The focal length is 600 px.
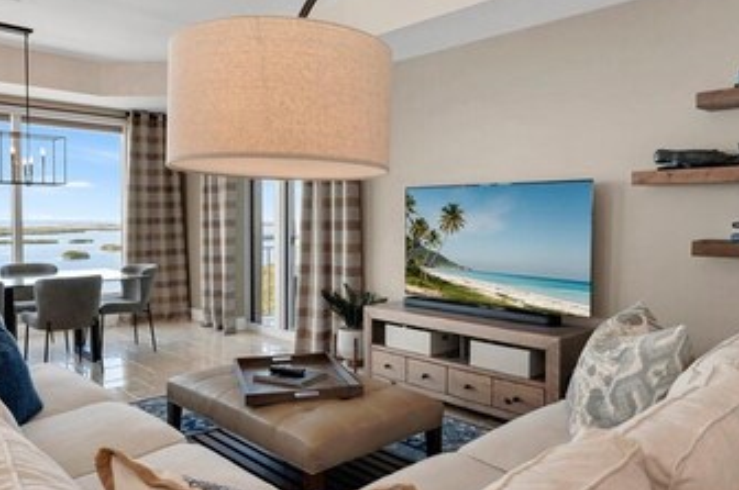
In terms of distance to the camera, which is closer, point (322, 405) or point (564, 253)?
point (322, 405)

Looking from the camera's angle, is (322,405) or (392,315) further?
(392,315)

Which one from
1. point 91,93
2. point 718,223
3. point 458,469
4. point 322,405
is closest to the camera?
point 458,469

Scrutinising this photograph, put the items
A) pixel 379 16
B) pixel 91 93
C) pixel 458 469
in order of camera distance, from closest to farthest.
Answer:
pixel 458 469 → pixel 379 16 → pixel 91 93

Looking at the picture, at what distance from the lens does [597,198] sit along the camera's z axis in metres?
3.43

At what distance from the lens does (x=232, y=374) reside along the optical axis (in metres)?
2.89

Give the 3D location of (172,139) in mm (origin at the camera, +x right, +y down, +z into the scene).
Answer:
(-433, -234, 1265)

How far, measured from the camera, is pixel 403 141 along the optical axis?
4.42m

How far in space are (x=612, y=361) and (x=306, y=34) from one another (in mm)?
1463

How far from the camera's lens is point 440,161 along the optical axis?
420 centimetres

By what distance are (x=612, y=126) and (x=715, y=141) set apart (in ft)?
1.70

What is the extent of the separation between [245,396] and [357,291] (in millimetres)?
2243

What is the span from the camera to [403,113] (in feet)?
14.5

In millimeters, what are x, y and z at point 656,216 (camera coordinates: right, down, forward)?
(1497, -164, 3222)

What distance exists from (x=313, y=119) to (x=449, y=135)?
308 cm

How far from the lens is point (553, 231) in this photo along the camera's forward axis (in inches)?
135

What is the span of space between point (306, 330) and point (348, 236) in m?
0.86

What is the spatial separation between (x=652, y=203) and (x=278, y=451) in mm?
2300

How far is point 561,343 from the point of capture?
317cm

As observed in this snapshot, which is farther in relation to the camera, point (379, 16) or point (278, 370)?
point (379, 16)

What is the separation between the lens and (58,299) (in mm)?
4062

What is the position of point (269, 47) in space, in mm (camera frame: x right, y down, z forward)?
(-201, -395, 1145)

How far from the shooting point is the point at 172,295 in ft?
21.1
